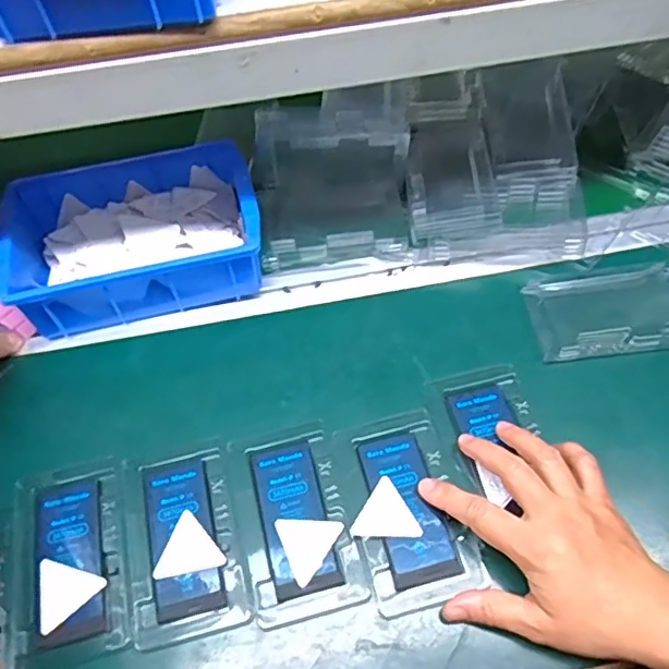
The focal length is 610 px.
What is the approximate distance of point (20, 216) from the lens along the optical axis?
526 millimetres

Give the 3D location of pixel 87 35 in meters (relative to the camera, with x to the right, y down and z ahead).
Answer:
(-0.136, -0.165, 0.339)

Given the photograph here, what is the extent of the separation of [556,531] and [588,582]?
0.104 feet

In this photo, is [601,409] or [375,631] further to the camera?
[601,409]

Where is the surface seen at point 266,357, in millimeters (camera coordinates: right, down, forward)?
(-54, 19, 487)

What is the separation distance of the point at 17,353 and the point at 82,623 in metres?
0.23

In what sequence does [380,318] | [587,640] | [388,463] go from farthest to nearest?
[380,318] > [388,463] > [587,640]

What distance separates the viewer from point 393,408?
0.46 meters

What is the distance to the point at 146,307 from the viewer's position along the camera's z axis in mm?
502

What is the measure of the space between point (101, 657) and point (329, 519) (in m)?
0.16

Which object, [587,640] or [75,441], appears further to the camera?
[75,441]

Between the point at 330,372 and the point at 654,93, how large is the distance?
1.395 feet

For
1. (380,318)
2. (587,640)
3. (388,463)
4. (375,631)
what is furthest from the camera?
(380,318)

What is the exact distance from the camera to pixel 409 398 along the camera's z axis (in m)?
0.46

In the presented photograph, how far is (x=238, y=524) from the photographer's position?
418mm

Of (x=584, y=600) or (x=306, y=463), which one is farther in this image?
(x=306, y=463)

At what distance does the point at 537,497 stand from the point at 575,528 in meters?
0.03

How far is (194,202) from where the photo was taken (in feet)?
1.79

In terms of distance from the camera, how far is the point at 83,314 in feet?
1.60

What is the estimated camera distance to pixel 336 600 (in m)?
0.39

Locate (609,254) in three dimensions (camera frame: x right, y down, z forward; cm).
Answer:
(23.8, -6.9, 53.1)

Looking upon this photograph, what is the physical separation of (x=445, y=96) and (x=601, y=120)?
0.16 meters

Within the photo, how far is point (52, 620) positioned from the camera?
0.39 m
